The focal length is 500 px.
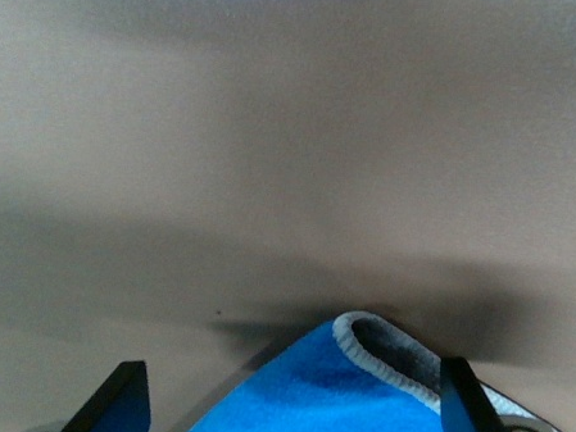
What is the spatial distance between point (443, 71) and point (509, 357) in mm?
93

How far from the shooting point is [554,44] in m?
0.100

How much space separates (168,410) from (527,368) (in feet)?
0.429

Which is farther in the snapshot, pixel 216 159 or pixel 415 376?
pixel 415 376

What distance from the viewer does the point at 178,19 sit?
11.4 centimetres

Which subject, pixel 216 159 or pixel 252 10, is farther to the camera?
pixel 216 159

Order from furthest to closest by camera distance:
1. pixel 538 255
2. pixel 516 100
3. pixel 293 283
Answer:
pixel 293 283, pixel 538 255, pixel 516 100

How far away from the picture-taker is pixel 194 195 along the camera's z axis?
0.140m

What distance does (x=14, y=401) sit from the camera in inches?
8.42

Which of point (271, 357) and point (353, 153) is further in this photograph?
point (271, 357)

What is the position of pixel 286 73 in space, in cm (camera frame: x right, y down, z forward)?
(0.0, -3.4, 11.6)

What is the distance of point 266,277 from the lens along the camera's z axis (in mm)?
151

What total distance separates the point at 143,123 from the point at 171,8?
1.25 inches

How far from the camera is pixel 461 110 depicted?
0.367 feet

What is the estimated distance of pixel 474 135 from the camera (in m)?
0.114

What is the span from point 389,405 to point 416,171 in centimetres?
8.1

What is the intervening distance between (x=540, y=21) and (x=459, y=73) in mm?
19

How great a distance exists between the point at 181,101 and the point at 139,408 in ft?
0.290

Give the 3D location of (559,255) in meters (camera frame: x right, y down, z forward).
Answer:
(0.072, 0.011, 0.127)

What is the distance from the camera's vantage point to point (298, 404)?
16.3cm

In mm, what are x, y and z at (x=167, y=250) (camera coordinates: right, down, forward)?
(-36, 10, 153)

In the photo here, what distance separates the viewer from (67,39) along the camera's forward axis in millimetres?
122

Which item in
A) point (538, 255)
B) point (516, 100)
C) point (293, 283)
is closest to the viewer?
point (516, 100)
